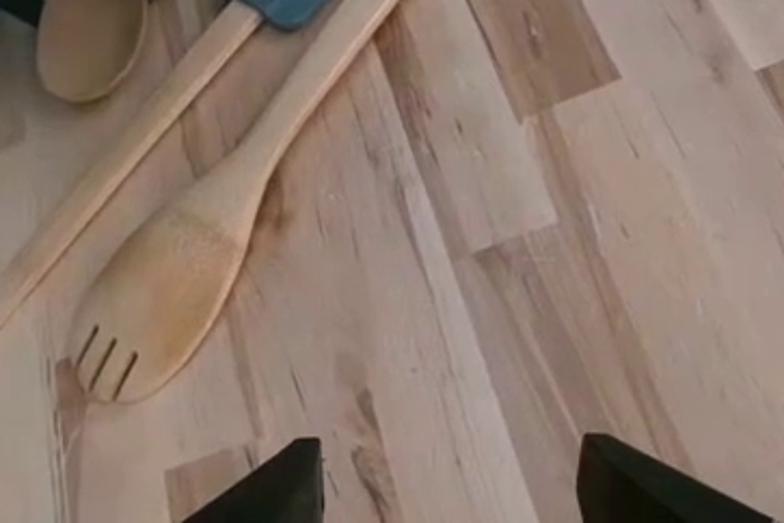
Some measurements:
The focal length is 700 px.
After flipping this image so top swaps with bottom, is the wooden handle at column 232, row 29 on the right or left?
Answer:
left
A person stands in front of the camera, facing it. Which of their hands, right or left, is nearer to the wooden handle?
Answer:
right
